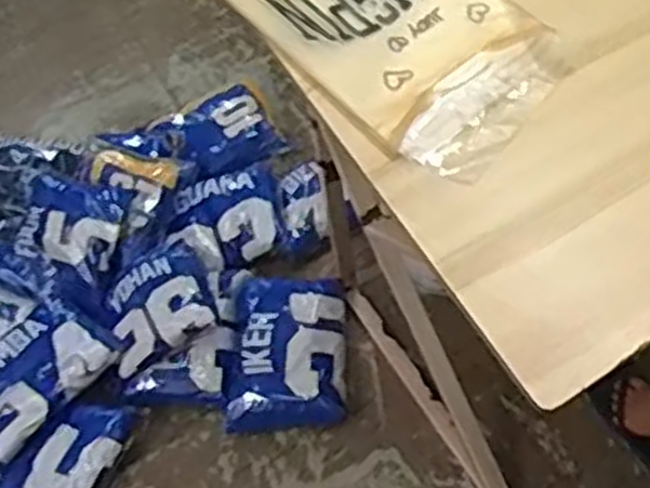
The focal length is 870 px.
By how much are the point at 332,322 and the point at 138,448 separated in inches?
14.22

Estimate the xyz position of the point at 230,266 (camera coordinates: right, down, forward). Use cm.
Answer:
(-15.6, 3.8, 150.8)

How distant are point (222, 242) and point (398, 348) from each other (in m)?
0.352

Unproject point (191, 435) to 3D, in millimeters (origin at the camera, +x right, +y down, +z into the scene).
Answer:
(-208, 305, 1428)

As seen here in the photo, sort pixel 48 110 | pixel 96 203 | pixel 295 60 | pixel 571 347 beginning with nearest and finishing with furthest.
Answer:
1. pixel 571 347
2. pixel 295 60
3. pixel 96 203
4. pixel 48 110

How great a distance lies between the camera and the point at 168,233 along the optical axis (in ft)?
5.042

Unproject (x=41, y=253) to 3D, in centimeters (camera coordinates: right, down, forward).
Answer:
(-45.9, 1.5, 150.1)

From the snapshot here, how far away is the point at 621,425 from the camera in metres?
1.311

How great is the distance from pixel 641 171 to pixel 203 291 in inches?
31.76

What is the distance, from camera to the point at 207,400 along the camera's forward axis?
1.418m

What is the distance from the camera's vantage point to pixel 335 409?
138.5 centimetres

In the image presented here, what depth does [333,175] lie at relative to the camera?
123.6 cm

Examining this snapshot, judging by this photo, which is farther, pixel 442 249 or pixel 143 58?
pixel 143 58

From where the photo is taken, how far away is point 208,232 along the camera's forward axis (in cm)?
153.7

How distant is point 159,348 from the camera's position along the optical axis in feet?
4.584

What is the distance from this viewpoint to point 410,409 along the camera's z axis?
4.637ft

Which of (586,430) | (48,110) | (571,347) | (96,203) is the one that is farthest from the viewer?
(48,110)

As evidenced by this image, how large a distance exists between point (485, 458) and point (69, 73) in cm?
115.7

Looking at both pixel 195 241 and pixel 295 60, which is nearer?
pixel 295 60

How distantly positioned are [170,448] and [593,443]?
664 mm

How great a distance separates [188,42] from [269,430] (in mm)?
910

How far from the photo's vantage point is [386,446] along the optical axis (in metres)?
1.373

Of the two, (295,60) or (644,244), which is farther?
(295,60)
